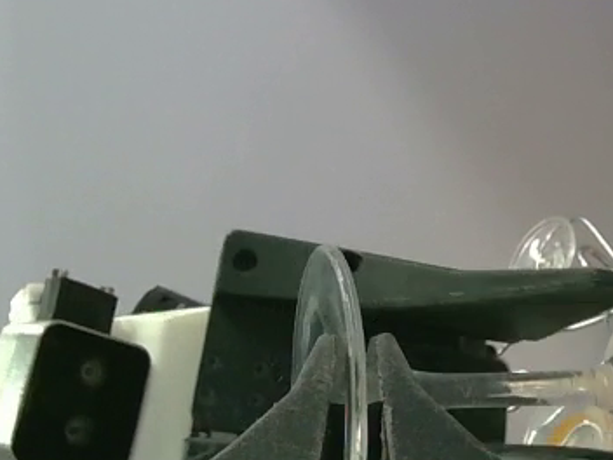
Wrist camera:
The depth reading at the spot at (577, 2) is 90 centimeters.
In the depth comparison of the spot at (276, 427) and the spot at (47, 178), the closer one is the spot at (276, 427).
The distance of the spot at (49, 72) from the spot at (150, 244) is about 22 centimeters.
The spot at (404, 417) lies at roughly 9 centimeters from the camera.
